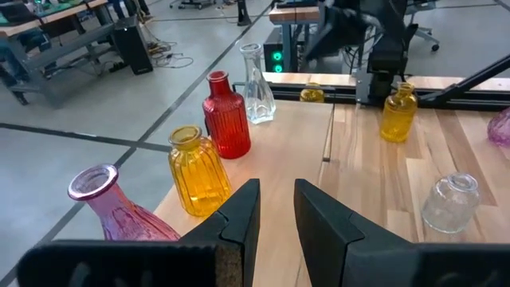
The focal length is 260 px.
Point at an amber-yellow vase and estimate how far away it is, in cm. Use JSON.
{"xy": [202, 183], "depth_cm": 29.3}
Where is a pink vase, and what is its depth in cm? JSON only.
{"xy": [498, 127], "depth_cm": 54.0}
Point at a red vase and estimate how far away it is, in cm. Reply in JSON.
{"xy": [224, 104], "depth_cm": 35.1}
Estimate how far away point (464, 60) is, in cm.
272.7
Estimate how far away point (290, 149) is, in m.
0.40
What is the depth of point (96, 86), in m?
3.32
